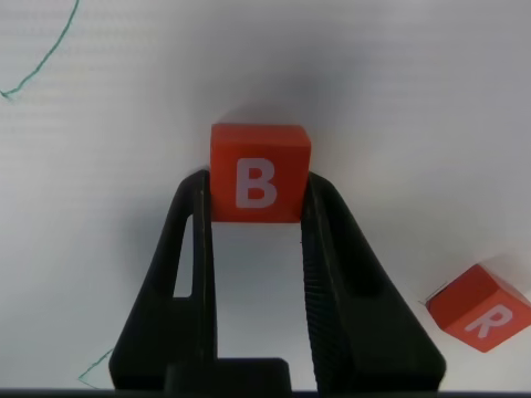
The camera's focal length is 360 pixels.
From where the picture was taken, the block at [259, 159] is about 0.106 m away.
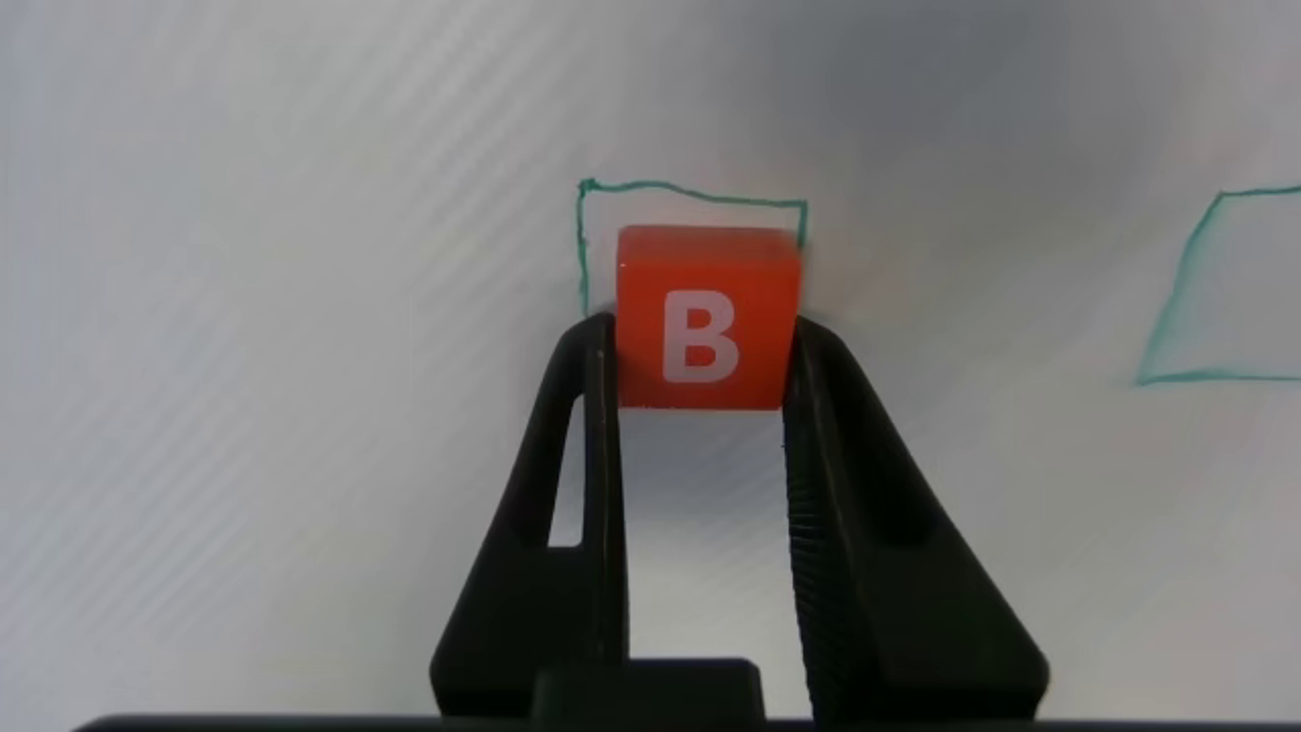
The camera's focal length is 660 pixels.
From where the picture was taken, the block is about 0.106 m away.
